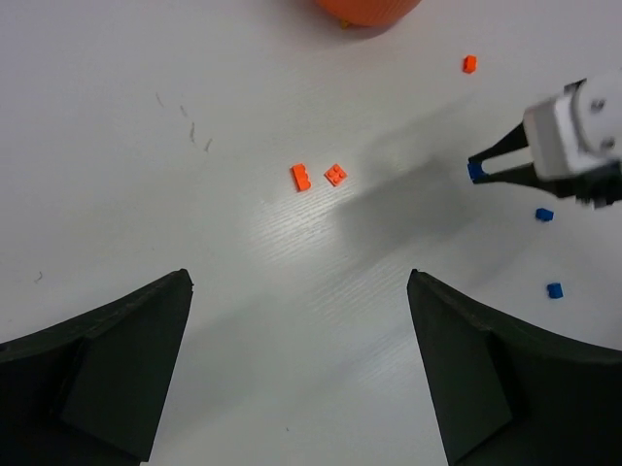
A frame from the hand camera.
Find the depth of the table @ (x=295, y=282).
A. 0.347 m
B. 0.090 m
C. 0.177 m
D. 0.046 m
A. 0.347 m
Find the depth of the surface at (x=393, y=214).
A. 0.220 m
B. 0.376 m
B. 0.376 m
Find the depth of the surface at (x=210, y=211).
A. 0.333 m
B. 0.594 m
A. 0.333 m
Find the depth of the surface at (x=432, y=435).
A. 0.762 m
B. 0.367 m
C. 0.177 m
B. 0.367 m
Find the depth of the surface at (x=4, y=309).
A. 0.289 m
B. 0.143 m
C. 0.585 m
A. 0.289 m
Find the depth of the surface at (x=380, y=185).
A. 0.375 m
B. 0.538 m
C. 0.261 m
A. 0.375 m
